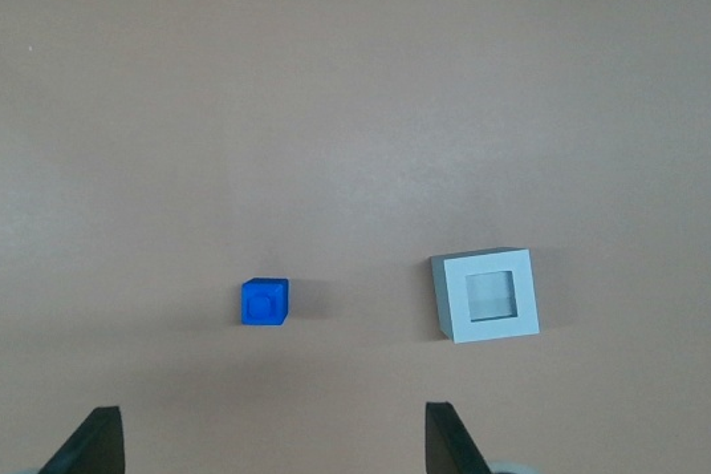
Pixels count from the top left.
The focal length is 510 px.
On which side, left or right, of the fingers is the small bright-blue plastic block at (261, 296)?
left
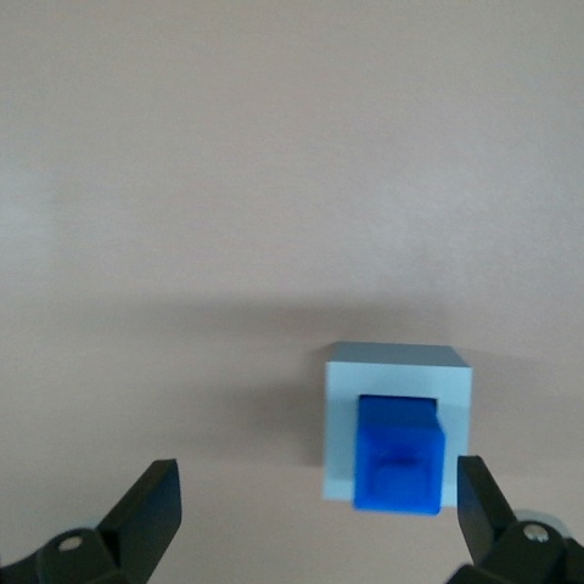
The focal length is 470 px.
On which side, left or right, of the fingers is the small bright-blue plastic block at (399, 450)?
right
